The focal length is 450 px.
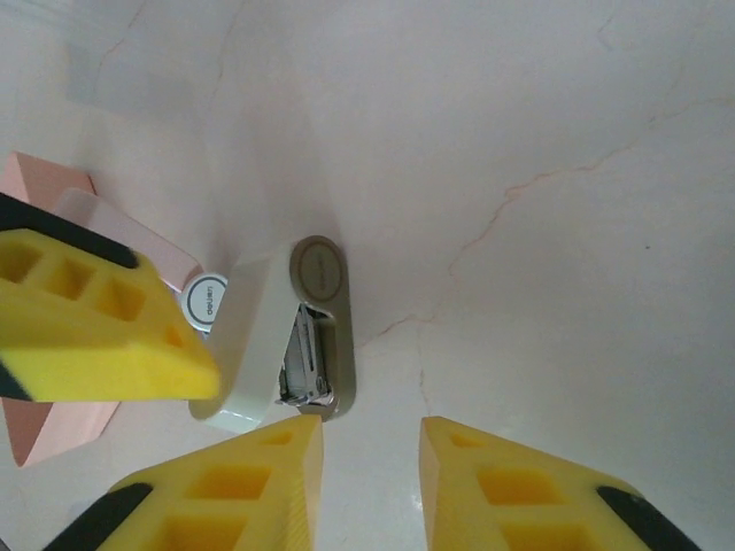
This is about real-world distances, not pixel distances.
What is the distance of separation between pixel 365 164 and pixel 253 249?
0.231 ft

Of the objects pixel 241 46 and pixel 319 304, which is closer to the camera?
pixel 319 304

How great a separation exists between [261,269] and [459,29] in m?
0.097

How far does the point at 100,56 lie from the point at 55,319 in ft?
0.971

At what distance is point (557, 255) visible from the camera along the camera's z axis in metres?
0.118

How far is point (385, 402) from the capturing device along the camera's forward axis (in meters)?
0.153

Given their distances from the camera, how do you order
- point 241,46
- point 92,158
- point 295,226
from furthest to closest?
1. point 92,158
2. point 241,46
3. point 295,226

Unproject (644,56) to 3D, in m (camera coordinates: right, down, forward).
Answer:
(0.066, -0.052, 0.105)

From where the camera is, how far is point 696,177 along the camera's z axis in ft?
0.325

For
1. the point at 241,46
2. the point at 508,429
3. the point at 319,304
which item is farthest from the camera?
the point at 241,46

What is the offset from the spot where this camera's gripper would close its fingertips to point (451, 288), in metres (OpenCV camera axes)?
(0.025, -0.030, 0.044)

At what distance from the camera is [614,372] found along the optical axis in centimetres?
10.9

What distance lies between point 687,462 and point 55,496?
1.458 feet

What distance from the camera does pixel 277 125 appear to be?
191 millimetres

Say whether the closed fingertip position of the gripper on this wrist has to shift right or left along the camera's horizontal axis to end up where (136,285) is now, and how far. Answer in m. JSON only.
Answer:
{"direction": "left", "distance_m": 0.059}

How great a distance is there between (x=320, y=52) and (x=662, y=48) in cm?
11.7

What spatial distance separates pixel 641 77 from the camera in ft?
0.347

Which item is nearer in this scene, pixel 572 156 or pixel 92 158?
pixel 572 156

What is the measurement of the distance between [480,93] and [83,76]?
33.3 centimetres

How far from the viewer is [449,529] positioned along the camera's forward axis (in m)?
0.065

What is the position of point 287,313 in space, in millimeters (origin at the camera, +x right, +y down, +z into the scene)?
(-24, 12, 143)

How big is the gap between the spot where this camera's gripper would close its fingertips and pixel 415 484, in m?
0.063

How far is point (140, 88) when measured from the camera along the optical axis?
0.900 ft

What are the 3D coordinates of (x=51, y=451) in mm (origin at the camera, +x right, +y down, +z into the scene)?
(-190, 107, 271)

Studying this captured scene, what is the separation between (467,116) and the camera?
13.5 centimetres

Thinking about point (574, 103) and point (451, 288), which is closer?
point (574, 103)

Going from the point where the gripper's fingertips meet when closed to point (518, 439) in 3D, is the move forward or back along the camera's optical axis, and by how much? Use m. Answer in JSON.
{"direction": "forward", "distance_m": 0.030}
